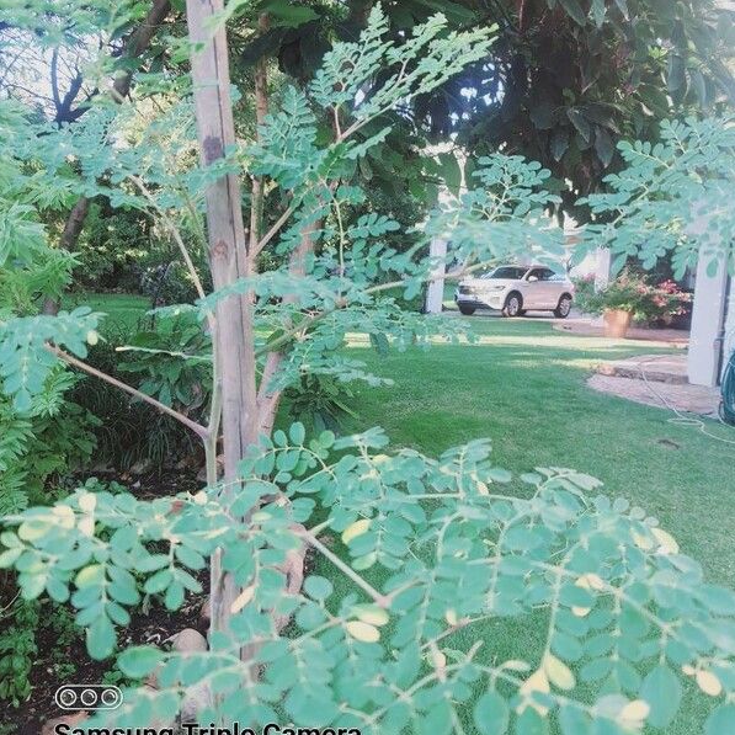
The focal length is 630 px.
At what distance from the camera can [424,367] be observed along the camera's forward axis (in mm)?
8304

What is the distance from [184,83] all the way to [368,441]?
2.50ft

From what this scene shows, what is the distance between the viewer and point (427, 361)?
8.80 metres

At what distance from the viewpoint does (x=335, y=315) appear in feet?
4.87

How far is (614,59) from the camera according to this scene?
106 inches

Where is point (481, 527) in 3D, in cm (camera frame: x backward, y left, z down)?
(-82, -15, 21)

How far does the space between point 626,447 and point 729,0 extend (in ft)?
11.0

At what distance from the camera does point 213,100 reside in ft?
3.92

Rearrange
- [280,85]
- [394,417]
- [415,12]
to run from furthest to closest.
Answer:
[394,417]
[280,85]
[415,12]

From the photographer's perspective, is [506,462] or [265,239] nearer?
[265,239]

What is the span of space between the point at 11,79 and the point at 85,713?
7.74 ft

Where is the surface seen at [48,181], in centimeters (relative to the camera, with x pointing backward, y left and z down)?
(-135, 68, -40)

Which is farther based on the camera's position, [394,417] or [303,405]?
[394,417]

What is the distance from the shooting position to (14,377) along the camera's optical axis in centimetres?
86

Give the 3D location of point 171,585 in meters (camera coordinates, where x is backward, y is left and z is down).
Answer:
(-0.72, 0.22, 0.25)

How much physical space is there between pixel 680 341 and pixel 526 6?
1073 centimetres

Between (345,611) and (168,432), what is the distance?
3400mm

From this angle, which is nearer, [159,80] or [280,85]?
[159,80]

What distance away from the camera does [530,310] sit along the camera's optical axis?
18166 mm

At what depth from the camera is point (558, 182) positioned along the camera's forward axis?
7.41ft

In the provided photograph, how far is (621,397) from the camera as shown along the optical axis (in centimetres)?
688

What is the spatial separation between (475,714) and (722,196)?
87 cm

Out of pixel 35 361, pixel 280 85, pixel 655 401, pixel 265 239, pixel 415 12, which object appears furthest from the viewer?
pixel 655 401
